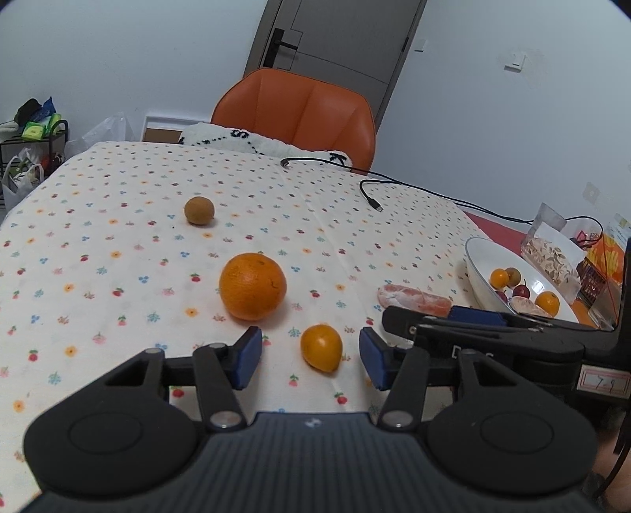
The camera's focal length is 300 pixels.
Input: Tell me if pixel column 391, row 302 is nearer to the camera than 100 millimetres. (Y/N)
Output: N.
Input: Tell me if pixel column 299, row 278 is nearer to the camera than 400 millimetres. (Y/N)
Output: Y.
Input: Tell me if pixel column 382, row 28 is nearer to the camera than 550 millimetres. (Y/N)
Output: N.
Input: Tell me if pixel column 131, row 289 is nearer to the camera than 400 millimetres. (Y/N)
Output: Y.
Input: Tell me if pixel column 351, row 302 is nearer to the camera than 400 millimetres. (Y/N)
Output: Y.
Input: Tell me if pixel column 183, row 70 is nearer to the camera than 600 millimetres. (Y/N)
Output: N.
